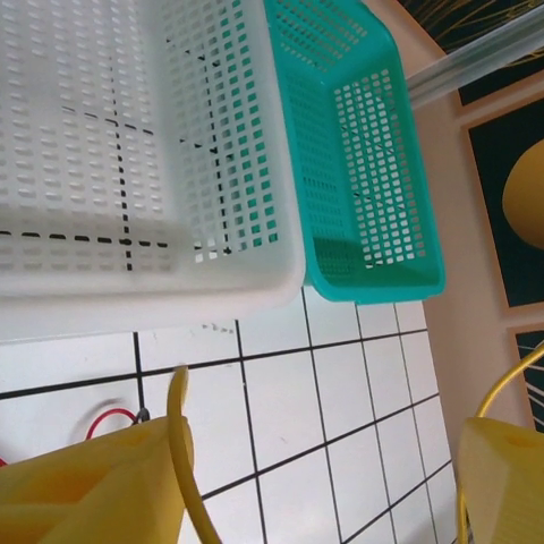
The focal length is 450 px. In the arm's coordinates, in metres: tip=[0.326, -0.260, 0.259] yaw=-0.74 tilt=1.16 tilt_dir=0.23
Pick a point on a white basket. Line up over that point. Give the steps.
White basket: pixel (127, 186)
Where the gripper would land: left of the picture
Offset right in the picture ≈ 0.059 m
Offset up in the picture ≈ 0.191 m
Picture right, in the arm's axes = (cos(yaw), sin(yaw)) = (cos(-0.74), sin(-0.74)) = (0.738, -0.674)
Picture up, in the arm's axes = (-sin(yaw), cos(yaw)) = (0.674, 0.738)
Move = offset right × picture right + offset up × picture up = 0.059 × (0.738, -0.674) + 0.191 × (0.674, 0.738) = (0.172, 0.101) m
Goal = tip + move = (0.326, -0.260) + (0.172, 0.101) = (0.498, -0.159) m
Length of the move = √(0.172² + 0.101²) = 0.199 m
Lined up before the move (within 0.02 m)? 0.199 ≥ 0.02, so no
